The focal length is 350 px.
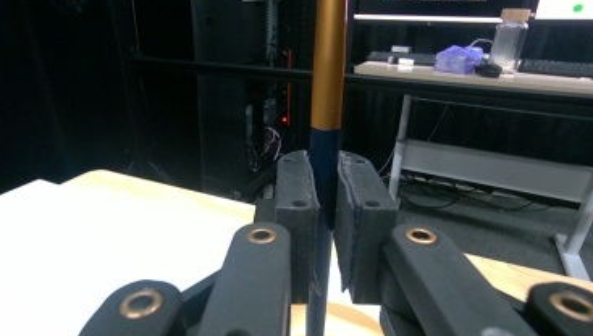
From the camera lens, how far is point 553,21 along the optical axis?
1.28 metres

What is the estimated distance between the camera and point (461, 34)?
1398mm

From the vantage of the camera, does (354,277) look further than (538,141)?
No

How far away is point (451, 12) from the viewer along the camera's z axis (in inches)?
54.51

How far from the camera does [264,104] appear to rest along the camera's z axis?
6.400 feet

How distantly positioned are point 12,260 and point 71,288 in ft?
0.31

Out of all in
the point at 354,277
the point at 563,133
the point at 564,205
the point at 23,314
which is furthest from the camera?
the point at 564,205

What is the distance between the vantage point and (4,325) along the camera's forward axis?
295 millimetres

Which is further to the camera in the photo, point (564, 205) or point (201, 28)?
point (564, 205)

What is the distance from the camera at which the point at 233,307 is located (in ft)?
0.17

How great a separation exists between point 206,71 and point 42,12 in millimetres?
550

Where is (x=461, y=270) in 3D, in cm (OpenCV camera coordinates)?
(2.9, 1.8, 6.1)

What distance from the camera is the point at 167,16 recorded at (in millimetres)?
1294

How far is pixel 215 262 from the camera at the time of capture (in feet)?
1.23

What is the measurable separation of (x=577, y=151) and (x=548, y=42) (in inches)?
17.64

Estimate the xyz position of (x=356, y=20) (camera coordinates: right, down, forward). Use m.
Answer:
(0.257, -0.638, 1.525)

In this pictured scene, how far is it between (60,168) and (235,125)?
694 mm
